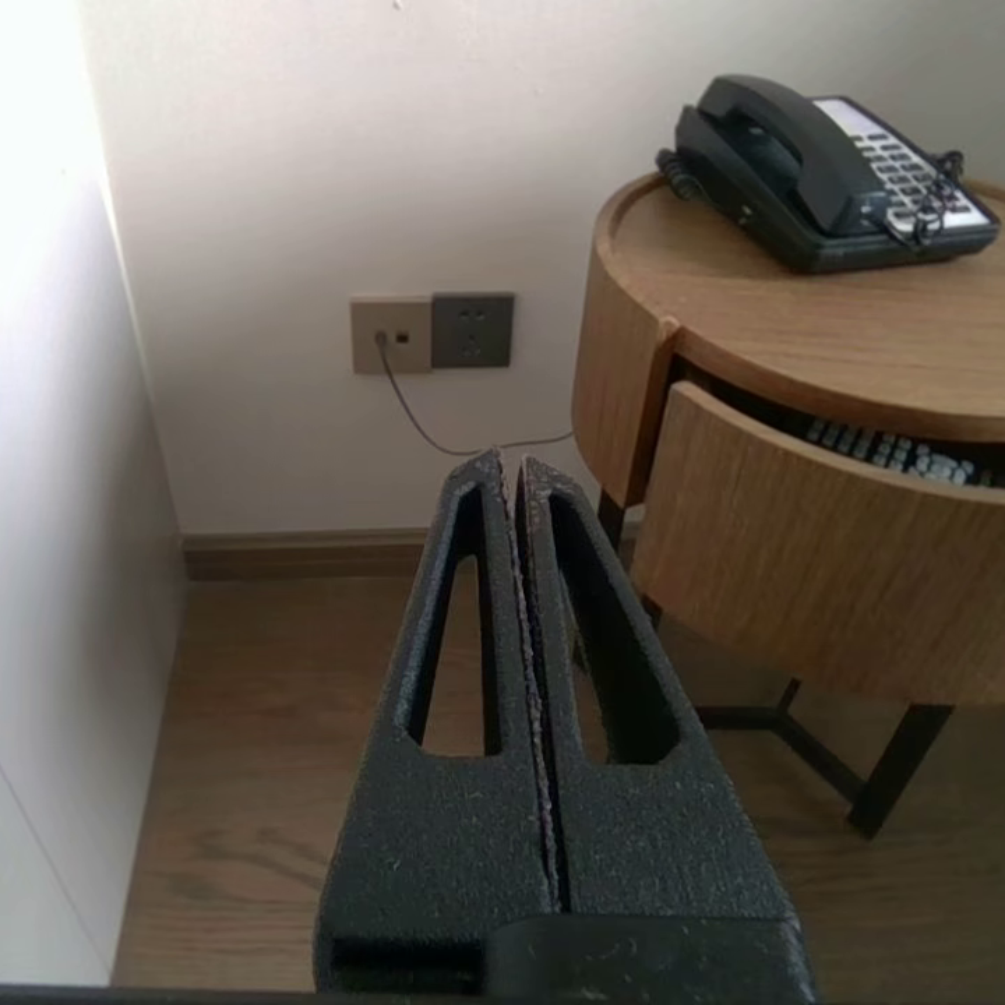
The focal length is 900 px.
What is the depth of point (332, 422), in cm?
106.1
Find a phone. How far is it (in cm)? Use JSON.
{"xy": [842, 197], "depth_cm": 58.5}
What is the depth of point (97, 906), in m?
0.802
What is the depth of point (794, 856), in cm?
93.5
